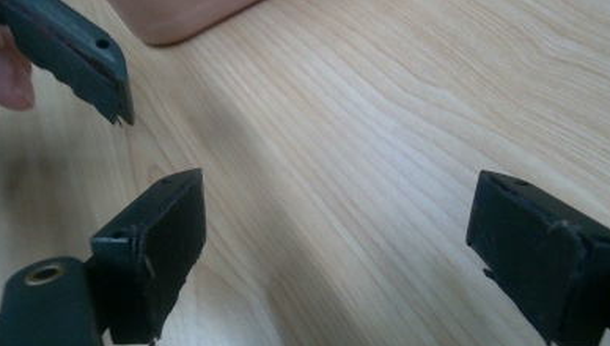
<question>please estimate depth for the tray at (180, 11)</question>
<answer>Looks like 19.2 cm.</answer>
<question>How far away from the viewer does the surface at (282, 258) sit?</question>
<answer>The surface at (282, 258) sits about 12.8 cm away.</answer>
<question>Please tell me the depth of the surface at (538, 44) as seen from the camera.</question>
<answer>Approximately 16.0 cm.</answer>
<question>Which is nearer to us in this shot, the surface at (456, 236) or the surface at (362, 96)?</question>
<answer>Looks like the surface at (456, 236).</answer>
<question>Which would the camera see as farther away: the surface at (246, 103) or the surface at (290, 326)?</question>
<answer>My answer is the surface at (246, 103).</answer>
<question>how far away is the surface at (294, 332) from the camera in this shot</question>
<answer>11.4 cm.</answer>
